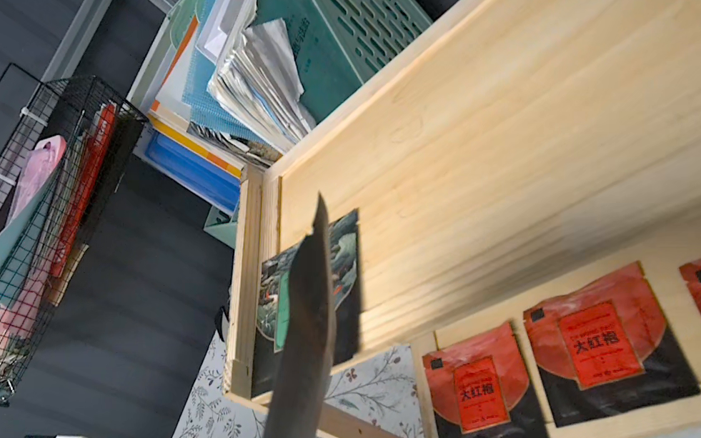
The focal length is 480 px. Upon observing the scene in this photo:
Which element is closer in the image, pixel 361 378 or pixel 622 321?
pixel 622 321

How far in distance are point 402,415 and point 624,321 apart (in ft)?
0.640

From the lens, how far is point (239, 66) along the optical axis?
0.424 m

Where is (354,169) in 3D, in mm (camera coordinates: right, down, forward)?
(-1, -28, 305)

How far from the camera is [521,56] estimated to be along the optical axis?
0.254 meters

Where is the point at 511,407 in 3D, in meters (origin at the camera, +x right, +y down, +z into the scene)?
(0.112, 0.129, 0.370)

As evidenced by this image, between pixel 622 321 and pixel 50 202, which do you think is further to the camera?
pixel 50 202

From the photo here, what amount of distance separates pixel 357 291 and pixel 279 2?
32.0cm

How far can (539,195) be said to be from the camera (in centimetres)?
20.9

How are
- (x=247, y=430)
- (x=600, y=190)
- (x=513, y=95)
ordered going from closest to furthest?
1. (x=600, y=190)
2. (x=513, y=95)
3. (x=247, y=430)

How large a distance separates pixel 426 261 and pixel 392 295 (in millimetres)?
22

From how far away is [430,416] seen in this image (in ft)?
1.338

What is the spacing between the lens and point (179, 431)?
0.673m

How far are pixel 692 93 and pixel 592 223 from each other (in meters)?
0.050

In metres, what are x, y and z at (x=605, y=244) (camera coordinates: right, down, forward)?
(0.083, 0.009, 0.183)

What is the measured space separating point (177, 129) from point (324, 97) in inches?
8.69

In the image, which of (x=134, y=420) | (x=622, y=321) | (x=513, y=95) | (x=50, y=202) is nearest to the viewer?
(x=513, y=95)

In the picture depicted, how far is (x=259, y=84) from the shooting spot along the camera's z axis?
0.438m

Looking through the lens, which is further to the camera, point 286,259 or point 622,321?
point 622,321

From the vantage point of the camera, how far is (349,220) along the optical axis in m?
0.281

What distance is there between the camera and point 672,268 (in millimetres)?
356

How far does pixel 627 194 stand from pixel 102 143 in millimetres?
519

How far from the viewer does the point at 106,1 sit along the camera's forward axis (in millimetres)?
670
